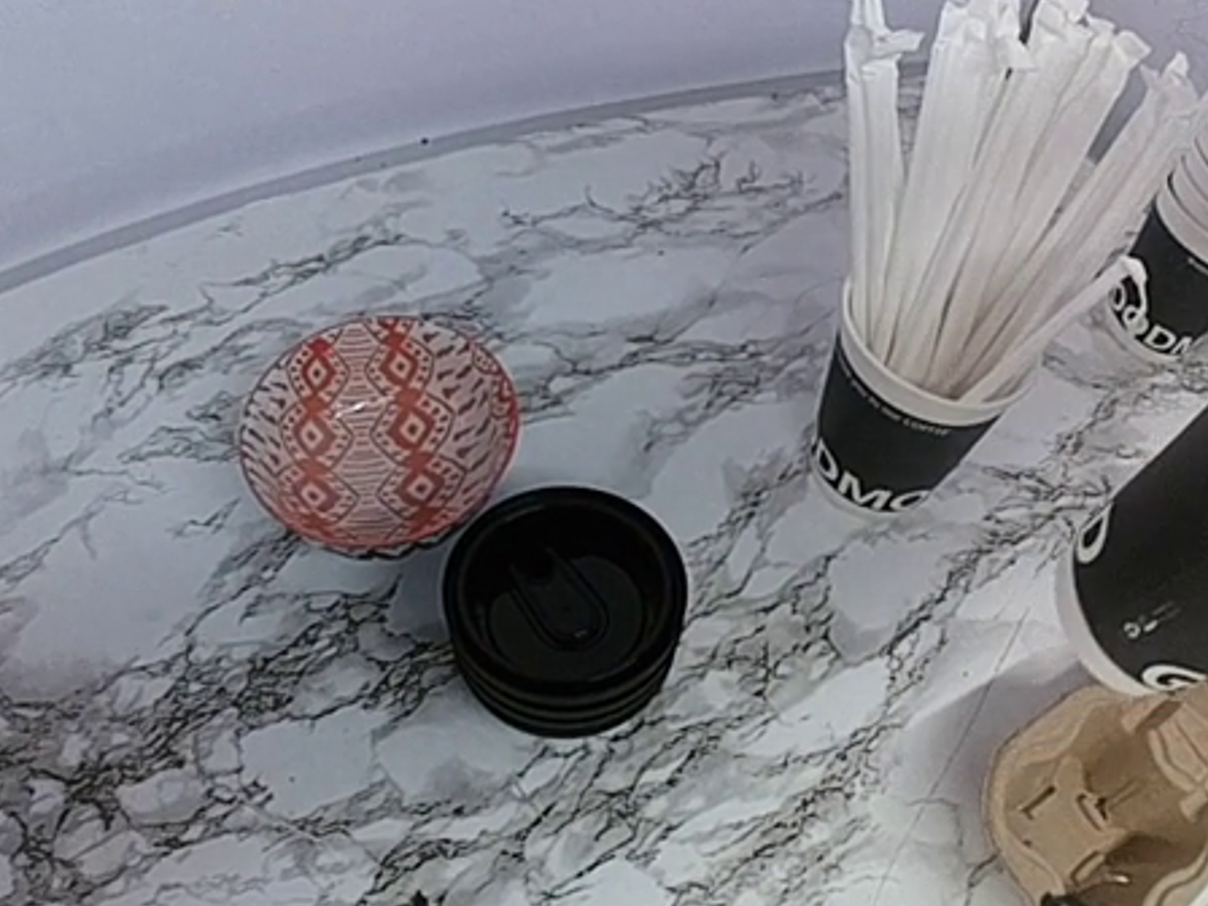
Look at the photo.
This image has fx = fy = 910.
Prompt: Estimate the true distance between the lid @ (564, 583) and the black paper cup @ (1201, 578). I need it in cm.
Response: roughly 22.7 cm

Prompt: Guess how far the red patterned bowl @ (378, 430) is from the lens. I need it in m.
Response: roughly 0.400 m

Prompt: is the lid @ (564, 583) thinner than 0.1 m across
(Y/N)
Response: Y

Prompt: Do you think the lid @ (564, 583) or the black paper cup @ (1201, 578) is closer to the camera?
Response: the black paper cup

